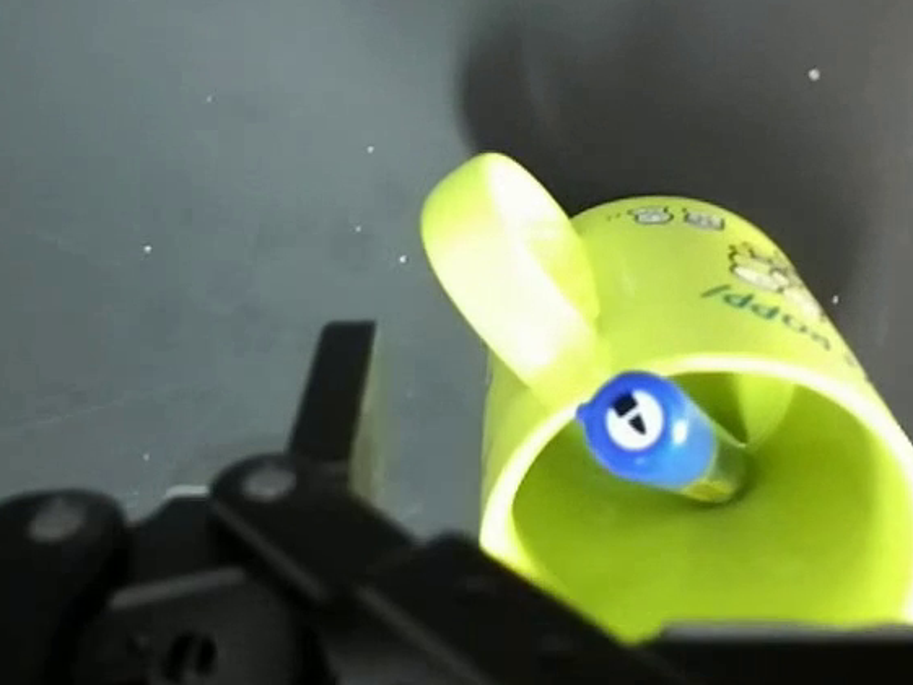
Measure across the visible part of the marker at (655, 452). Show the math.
Actual size ≈ 1.7 cm
Opposite edges: (630, 481), (698, 406)
Size in pixels = sqrt((698 - 630)^2 + (481 - 406)^2) = 101 px
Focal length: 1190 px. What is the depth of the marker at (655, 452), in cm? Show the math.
Distance from the camera = focal length * actual size / size in pixels = 1190 * 1.7 / 101 = 20.0 cm
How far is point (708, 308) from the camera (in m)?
0.229
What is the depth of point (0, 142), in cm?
29.7
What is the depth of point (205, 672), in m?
0.115
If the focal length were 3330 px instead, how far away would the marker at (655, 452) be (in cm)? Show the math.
Distance from the camera = focal length * actual size / size in pixels = 3330 * 1.7 / 101 = 56.0 cm
